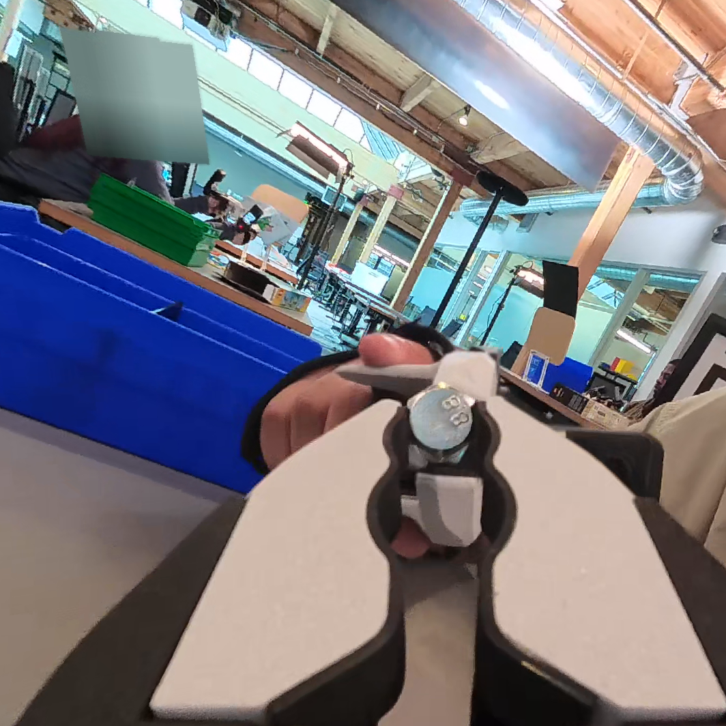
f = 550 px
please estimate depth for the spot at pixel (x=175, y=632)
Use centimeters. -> About 7.1 cm.
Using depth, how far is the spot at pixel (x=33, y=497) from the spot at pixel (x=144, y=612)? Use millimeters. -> About 287 mm.
